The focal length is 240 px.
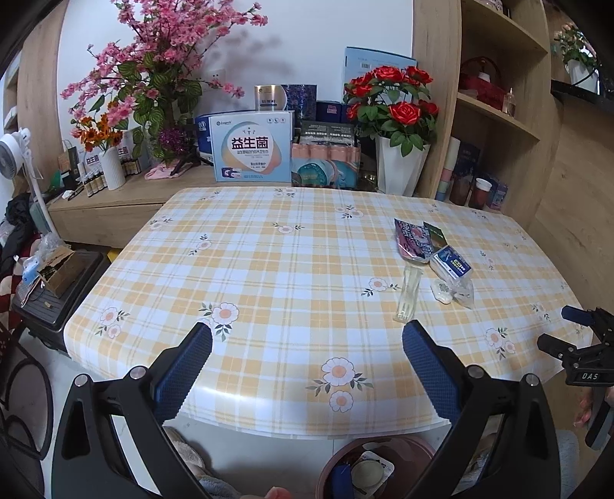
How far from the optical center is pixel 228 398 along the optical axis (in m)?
0.223

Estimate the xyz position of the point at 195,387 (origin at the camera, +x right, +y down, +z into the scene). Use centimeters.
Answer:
(-13.0, 15.7, 22.6)

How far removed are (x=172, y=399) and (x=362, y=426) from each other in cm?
23.3

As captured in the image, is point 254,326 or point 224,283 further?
point 224,283

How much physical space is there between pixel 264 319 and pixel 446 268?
315mm

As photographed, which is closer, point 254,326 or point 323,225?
point 254,326

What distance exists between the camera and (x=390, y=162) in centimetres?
62.9

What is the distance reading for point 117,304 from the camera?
0.304 meters

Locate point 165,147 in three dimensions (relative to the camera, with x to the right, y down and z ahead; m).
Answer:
(-0.593, -0.458, 0.798)

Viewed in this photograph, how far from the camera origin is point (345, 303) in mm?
339

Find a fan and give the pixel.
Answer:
(17, 150)

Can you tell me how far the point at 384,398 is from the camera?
22.7 cm

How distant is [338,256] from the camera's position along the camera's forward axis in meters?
0.423

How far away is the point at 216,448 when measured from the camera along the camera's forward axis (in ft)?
1.615

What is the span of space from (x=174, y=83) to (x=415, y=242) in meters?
1.009

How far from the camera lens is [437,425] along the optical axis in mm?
205

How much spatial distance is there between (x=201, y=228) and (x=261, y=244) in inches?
6.05

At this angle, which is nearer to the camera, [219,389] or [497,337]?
[219,389]
